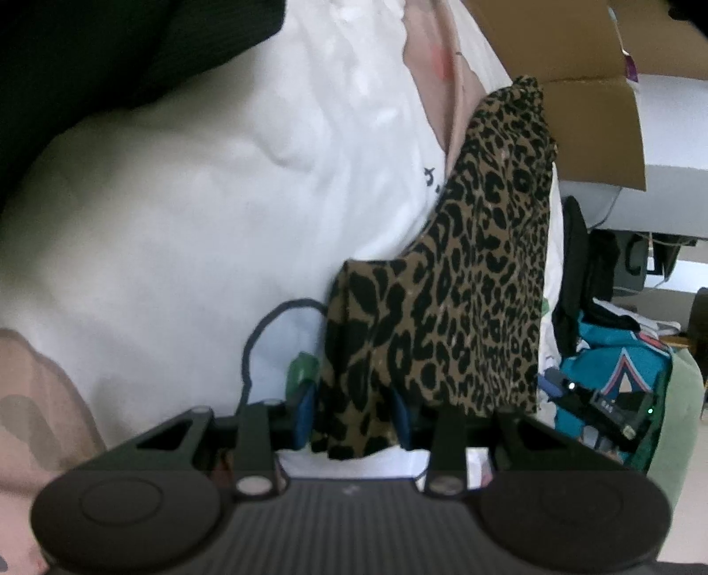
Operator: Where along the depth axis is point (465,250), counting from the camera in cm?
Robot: Around 22.3 cm.
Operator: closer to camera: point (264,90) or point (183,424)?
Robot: Point (183,424).
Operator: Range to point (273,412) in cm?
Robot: Estimated at 9.6 cm.
